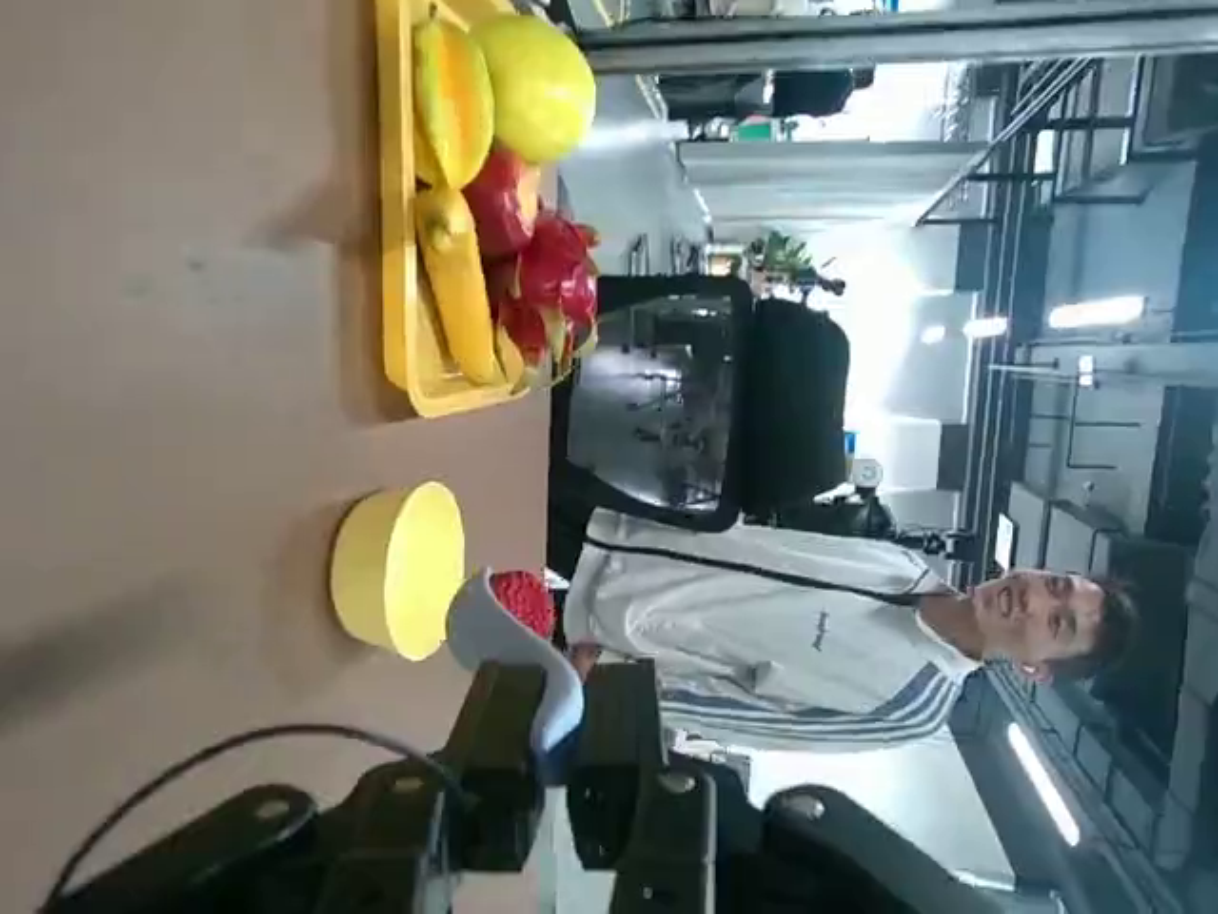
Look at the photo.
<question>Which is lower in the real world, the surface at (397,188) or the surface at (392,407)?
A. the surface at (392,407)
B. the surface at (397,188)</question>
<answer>A. the surface at (392,407)</answer>
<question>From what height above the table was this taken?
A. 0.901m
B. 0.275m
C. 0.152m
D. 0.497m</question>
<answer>B. 0.275m</answer>
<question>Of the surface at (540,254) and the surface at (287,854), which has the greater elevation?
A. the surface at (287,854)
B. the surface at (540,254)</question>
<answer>A. the surface at (287,854)</answer>
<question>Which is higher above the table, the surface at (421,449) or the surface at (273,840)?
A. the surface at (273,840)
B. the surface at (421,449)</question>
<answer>A. the surface at (273,840)</answer>
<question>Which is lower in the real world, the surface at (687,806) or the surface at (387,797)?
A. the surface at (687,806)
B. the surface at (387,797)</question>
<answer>B. the surface at (387,797)</answer>
